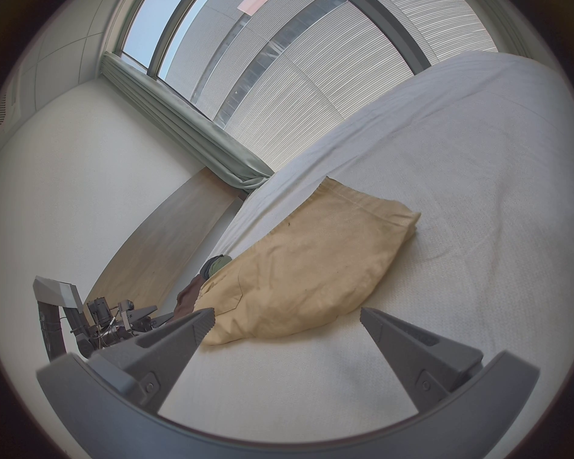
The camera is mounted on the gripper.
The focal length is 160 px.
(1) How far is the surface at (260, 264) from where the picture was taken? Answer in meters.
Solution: 0.29 meters
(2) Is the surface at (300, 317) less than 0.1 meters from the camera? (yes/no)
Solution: no
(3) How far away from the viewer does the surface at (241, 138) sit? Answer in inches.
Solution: 46 inches
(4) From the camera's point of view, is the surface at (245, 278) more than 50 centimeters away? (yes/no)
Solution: no
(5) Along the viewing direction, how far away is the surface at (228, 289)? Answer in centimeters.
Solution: 28 centimeters
